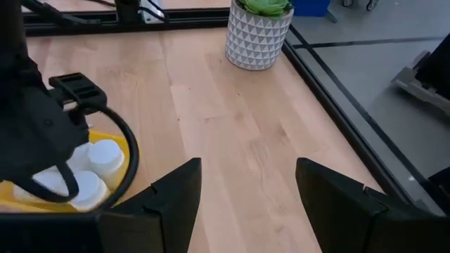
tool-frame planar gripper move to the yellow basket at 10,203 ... 11 inches left, 5 inches down
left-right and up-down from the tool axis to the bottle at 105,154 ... 6 inches left, 3 inches down
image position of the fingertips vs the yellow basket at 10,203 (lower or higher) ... higher
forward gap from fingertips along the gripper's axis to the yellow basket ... 5 inches
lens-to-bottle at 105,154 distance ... 11 inches
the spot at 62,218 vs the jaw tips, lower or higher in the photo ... lower
